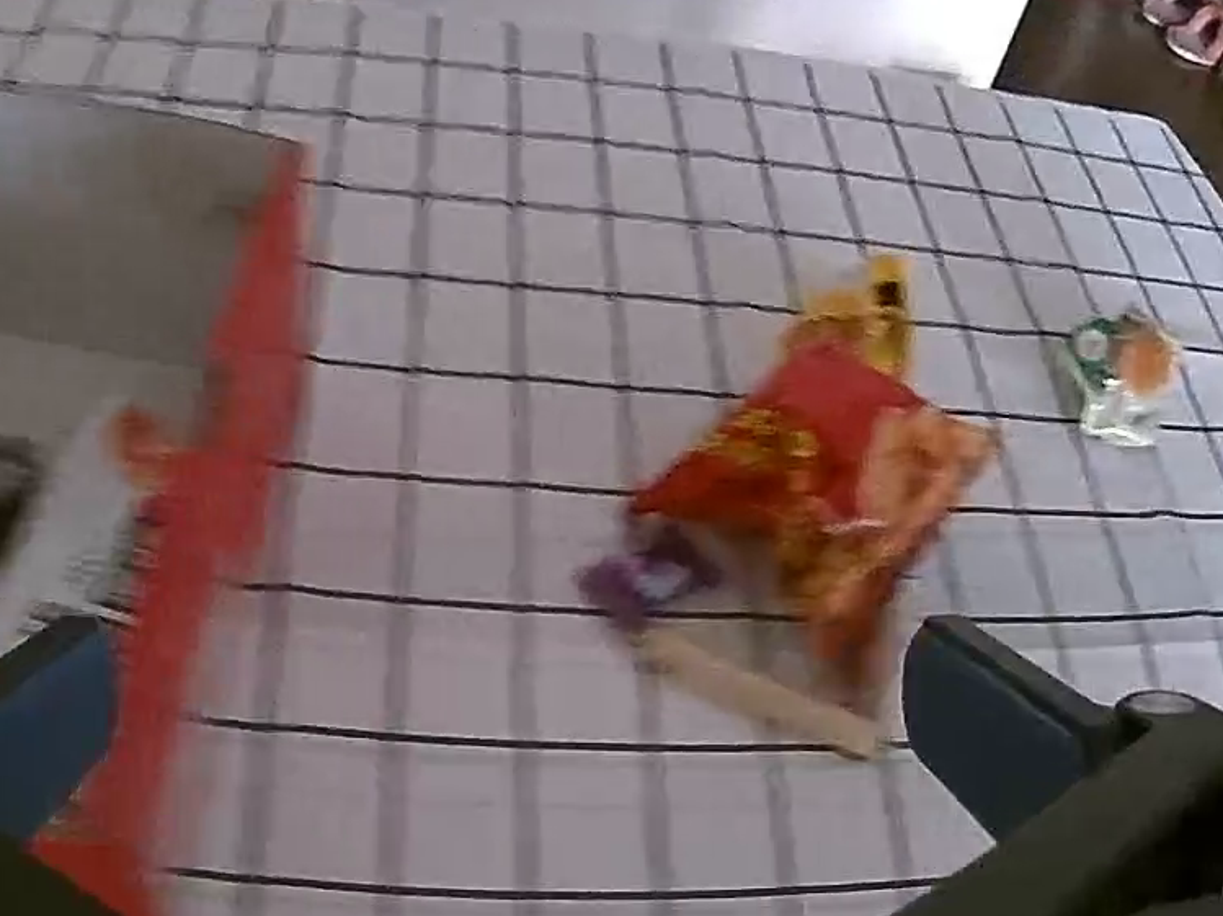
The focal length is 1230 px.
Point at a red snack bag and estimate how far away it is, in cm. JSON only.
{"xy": [838, 467], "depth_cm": 34.8}
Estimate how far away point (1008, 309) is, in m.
0.49
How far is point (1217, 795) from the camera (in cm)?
7.8
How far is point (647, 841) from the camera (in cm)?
32.0
